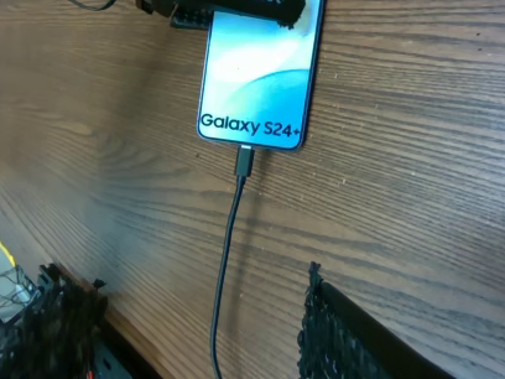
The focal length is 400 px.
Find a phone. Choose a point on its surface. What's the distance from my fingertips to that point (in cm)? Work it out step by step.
Where the fingertips would meet: at (201, 301), depth ≈ 9.5 cm
Phone: at (261, 57), depth ≈ 29.1 cm
Ahead = object depth − fingertip depth = 29.1 − 9.5 = 19.6 cm
Right of the fingertips ≈ 4.4 cm
Down from the fingertips ≈ -10.5 cm
Straight-line distance = √(ahead² + right² + down²) = √(19.6² + 4.4² + (-10.5)²) = 22.7 cm
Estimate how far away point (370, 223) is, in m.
0.247
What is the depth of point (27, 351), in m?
0.063
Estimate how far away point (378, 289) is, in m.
0.242
